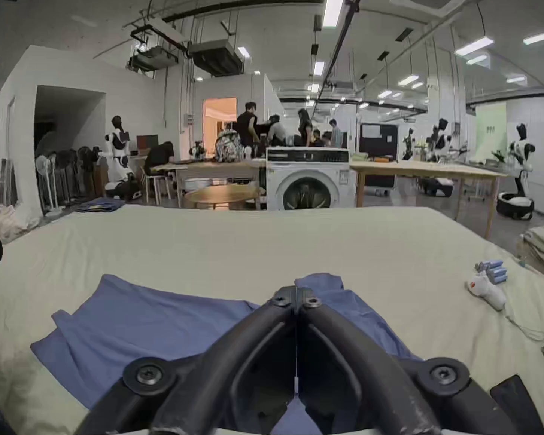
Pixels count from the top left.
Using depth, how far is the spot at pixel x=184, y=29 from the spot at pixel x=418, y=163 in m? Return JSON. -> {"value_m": 6.75}
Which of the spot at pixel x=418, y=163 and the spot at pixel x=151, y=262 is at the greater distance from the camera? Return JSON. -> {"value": "spot at pixel x=418, y=163"}
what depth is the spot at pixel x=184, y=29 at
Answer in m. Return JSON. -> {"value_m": 4.15}
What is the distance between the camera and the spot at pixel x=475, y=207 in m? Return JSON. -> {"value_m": 2.54}
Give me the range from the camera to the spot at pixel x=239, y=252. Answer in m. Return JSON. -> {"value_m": 0.64}
